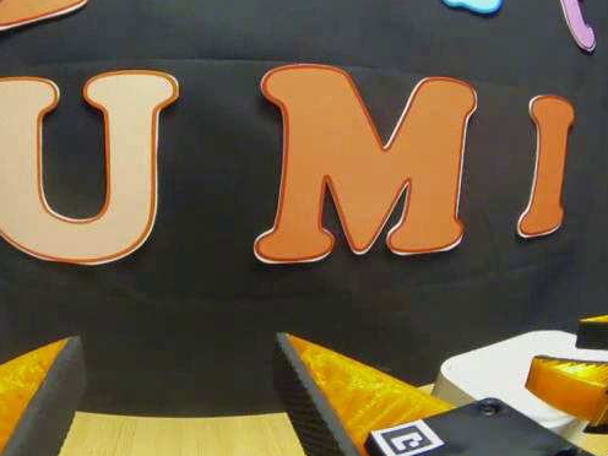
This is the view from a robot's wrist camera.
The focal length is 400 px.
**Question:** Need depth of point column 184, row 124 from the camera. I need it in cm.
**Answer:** Its depth is about 47.7 cm.

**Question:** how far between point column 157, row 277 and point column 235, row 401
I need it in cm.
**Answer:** 29.9 cm or so.

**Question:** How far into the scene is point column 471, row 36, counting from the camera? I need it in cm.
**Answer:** Roughly 53.0 cm.

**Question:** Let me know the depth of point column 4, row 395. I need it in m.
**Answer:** It's about 0.080 m away.

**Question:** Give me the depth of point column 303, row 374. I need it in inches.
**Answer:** Depth: 4.8 in.

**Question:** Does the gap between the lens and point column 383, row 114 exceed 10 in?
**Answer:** yes

